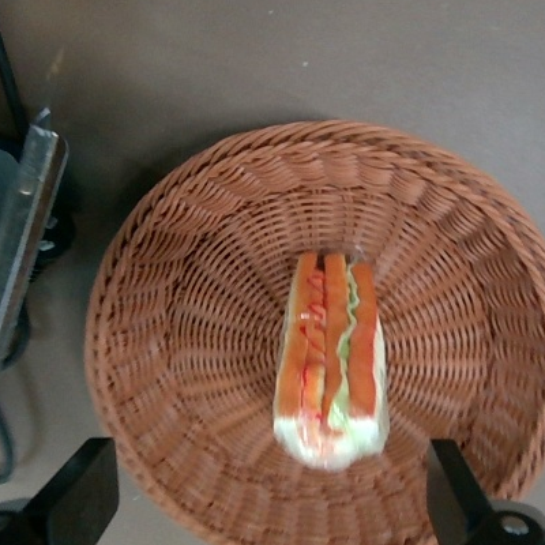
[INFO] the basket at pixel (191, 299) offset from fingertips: Left by 0.07 meters, up by 0.01 meters, forward by 0.19 meters
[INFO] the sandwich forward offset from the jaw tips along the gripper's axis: 0.10 meters
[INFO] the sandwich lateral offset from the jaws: Right by 0.02 meters
